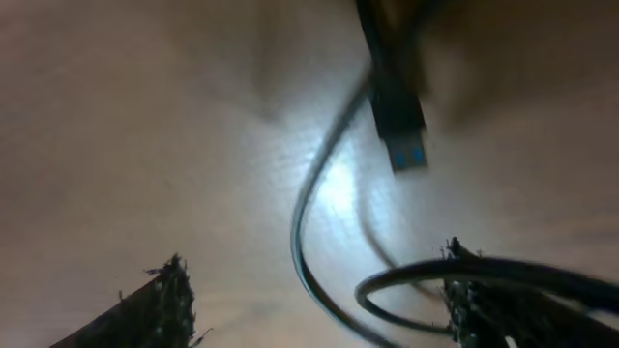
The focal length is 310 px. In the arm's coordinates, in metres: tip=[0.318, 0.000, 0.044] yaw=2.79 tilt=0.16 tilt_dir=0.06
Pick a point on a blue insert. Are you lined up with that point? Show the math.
Blue insert: pixel (417, 154)
Where the gripper would land: (325, 191)
Gap right in the picture ≈ 0.037 m
Gap up in the picture ≈ 0.022 m
Picture right, in the arm's axes = (cos(yaw), sin(yaw)) = (cos(2.79), sin(2.79)) = (-0.939, 0.344)
Picture up, in the arm's axes = (-sin(yaw), cos(yaw)) = (-0.344, -0.939)
Move = gap right × picture right + gap up × picture up = 0.037 × (-0.939, 0.344) + 0.022 × (-0.344, -0.939) = (-0.042, -0.008) m
New position = tip + move = (0.318, 0.000) + (-0.042, -0.008) = (0.276, -0.008) m
Length of the move = √((-0.042)² + (-0.008)²) = 0.043 m
Lined up (within 0.02 m)? 0.043 ≥ 0.02, so no
